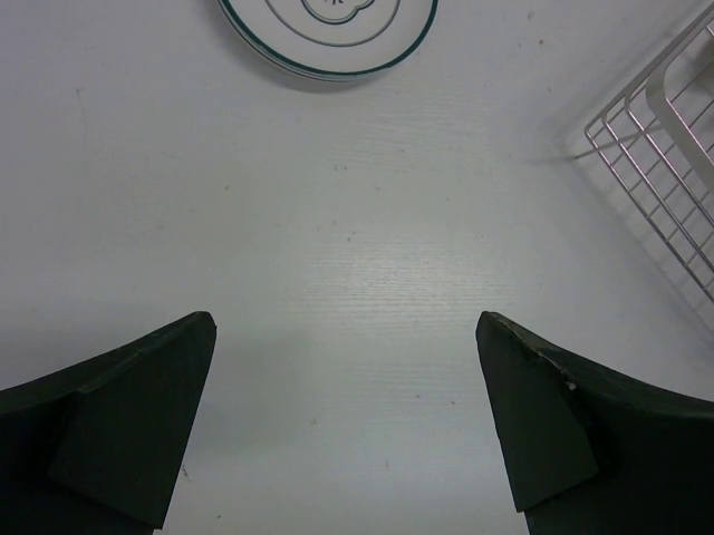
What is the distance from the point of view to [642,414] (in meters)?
0.06

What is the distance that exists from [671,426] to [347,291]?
284mm

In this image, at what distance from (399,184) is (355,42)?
11.6cm

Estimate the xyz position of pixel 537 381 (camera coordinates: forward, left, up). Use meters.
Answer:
(0.099, -0.041, -0.025)

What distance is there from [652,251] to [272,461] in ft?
1.27

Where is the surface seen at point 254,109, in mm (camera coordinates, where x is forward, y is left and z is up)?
(330, 80, 125)

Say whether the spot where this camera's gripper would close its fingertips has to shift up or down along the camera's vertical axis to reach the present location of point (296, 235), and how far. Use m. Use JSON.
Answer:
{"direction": "up", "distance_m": 0.045}

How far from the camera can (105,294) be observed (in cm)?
29.5

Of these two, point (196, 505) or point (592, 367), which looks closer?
point (592, 367)

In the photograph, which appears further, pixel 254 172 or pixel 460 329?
pixel 460 329

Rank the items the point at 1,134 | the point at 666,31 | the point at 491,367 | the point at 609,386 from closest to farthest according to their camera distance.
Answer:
the point at 609,386 → the point at 491,367 → the point at 1,134 → the point at 666,31

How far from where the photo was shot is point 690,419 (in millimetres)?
54

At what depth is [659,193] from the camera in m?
0.42

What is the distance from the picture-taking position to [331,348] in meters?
0.33

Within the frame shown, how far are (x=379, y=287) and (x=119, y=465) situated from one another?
0.852 feet

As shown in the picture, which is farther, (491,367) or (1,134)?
(1,134)

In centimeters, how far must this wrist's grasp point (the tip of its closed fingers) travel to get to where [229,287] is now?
18.8

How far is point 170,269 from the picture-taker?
30.7cm

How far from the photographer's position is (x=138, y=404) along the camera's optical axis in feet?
0.33

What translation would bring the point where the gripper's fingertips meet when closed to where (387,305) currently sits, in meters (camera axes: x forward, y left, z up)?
(0.193, -0.027, -0.009)

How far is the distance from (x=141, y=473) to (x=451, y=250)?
29.5 cm

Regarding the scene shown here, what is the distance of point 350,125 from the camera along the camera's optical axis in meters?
0.35

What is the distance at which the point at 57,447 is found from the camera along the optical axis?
7.4 cm

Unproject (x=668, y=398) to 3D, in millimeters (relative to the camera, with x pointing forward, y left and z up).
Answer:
(75, -54, -22)

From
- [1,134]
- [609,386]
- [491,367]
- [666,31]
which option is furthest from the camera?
[666,31]

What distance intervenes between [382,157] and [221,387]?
21.4 cm

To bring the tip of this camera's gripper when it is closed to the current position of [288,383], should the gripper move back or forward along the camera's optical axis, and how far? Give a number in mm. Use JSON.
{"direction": "forward", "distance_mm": 169}
